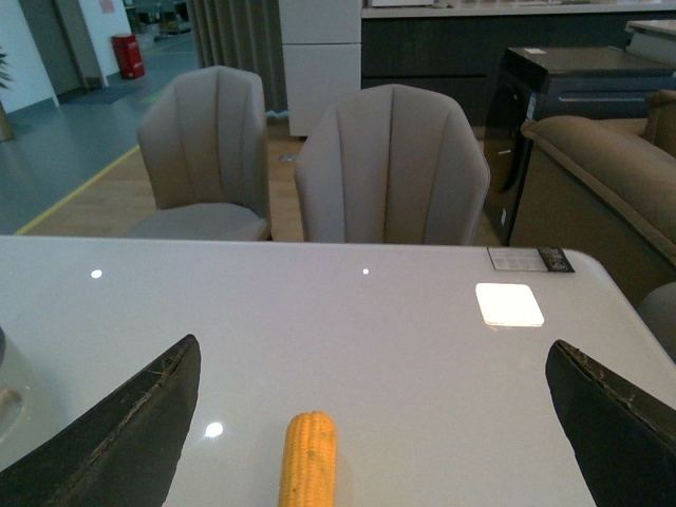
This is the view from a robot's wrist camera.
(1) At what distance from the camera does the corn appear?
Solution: ~37.0 cm.
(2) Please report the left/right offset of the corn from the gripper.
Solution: Left 3.4 cm.
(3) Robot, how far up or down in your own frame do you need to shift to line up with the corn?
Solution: Down 27.4 cm.
